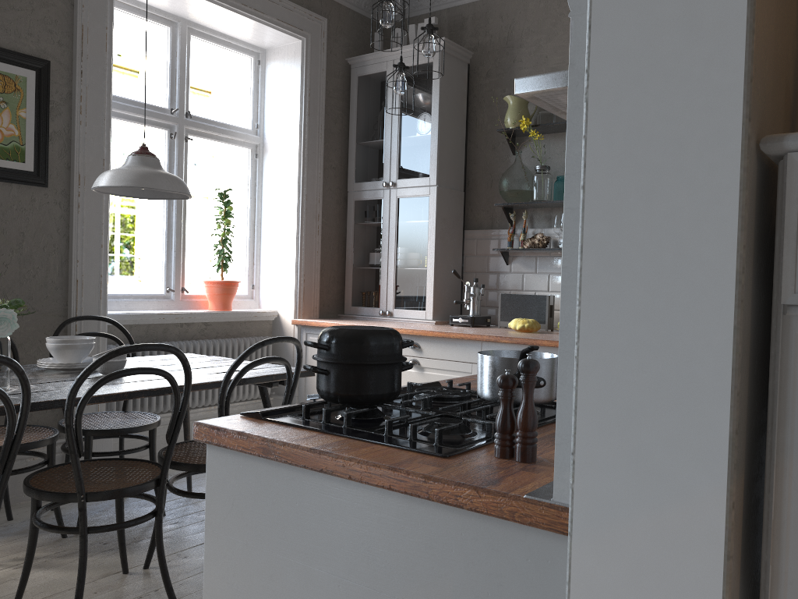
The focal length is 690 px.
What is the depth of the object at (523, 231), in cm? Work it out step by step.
Opposite edges: (526, 209), (521, 248)
Real size ≈ 25.6 cm
Size in the image = √((526 - 521)² + (248 - 209)²) = 39 px
Depth = focal length × real size / size in the image = 690 × 25.6 / 39 = 452.9 cm
